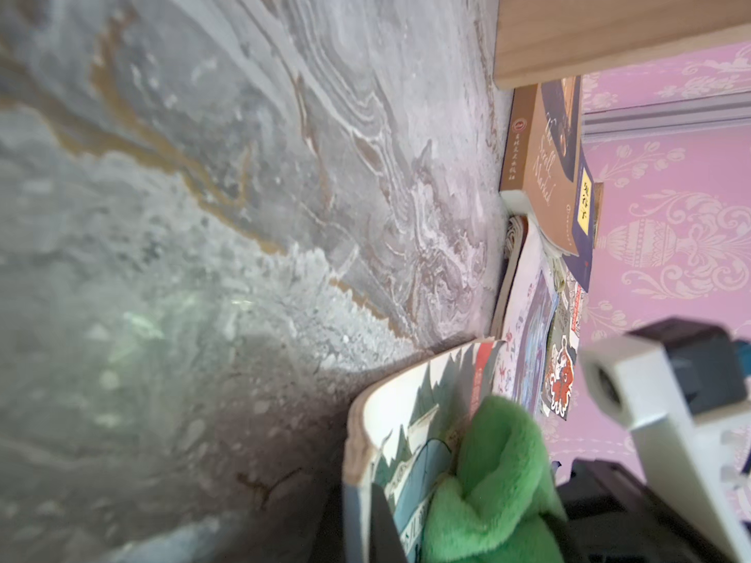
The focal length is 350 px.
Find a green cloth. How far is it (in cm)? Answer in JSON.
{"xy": [492, 559], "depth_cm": 15.4}
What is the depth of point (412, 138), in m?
0.117
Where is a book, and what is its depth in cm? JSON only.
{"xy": [540, 170], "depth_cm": 23.4}
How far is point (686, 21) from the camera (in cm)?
13.8
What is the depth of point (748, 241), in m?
0.546
